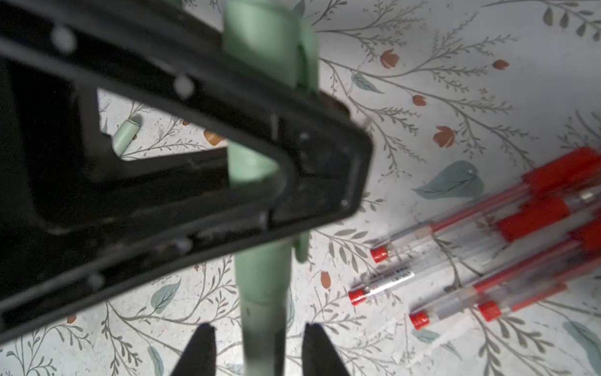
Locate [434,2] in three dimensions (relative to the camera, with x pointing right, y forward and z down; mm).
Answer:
(81, 203, -107)

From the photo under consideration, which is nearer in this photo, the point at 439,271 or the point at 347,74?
the point at 439,271

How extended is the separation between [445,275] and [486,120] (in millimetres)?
82

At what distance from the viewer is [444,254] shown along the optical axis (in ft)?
0.624

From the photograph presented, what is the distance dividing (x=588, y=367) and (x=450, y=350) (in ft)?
0.181

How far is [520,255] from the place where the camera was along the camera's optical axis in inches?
7.09

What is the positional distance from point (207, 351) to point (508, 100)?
19.1 cm

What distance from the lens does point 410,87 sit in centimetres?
20.3

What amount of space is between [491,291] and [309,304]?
96 mm

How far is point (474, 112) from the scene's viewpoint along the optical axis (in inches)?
7.60

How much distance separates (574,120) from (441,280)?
0.101 meters

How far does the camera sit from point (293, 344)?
0.688 feet

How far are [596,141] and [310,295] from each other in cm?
16.6

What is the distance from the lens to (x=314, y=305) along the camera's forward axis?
208 mm

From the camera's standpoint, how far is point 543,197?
0.178 m

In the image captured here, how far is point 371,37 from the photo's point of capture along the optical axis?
212 millimetres

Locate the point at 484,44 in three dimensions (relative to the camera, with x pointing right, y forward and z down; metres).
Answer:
(0.104, 0.194, -0.077)

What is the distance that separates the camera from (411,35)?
0.674 ft

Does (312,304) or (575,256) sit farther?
(312,304)

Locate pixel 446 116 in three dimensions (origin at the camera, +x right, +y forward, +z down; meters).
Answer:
(0.083, 0.197, -0.039)
